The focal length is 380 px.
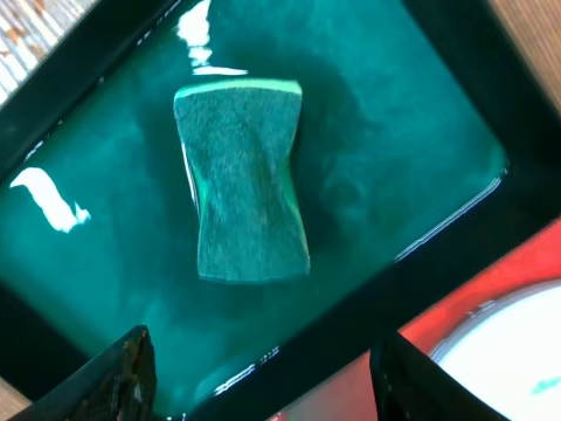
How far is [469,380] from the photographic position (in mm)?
231

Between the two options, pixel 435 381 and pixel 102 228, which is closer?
pixel 435 381

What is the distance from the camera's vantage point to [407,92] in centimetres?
18.6

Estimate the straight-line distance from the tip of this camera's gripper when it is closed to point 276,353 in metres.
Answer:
0.136

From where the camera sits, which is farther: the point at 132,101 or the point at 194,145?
the point at 132,101

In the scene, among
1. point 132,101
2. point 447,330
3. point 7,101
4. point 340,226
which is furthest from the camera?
point 447,330

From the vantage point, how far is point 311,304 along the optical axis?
0.705 feet

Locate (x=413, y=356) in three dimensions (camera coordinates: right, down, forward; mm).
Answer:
(26, 28, 75)

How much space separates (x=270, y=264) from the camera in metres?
0.176

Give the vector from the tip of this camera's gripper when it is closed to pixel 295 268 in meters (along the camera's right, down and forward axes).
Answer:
(0.012, -0.007, 0.082)

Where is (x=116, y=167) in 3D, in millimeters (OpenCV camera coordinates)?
(-84, -22, 190)

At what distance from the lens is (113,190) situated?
0.193m

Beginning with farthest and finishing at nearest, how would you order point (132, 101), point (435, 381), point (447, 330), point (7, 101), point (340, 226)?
point (447, 330), point (340, 226), point (132, 101), point (7, 101), point (435, 381)

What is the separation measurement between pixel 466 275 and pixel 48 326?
0.224m

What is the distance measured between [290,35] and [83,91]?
0.102 meters

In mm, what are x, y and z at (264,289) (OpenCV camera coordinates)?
(-9, 44, 212)

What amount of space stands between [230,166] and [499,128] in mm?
131

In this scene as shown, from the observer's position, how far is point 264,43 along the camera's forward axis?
0.178 metres

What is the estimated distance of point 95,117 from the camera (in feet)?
0.600

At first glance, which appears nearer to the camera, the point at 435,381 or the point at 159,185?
the point at 435,381

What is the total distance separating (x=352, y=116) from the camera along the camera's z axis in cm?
18.8

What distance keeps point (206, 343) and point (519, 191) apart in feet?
0.604

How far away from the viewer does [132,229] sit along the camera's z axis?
0.200 m

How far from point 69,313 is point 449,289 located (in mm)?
203

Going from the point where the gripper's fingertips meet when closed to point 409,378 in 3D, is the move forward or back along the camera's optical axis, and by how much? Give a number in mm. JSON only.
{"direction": "back", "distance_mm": 27}

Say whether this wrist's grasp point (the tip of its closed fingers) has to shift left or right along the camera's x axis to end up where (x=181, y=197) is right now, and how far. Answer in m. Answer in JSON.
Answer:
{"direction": "left", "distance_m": 0.046}

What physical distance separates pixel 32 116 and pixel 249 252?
4.57 inches
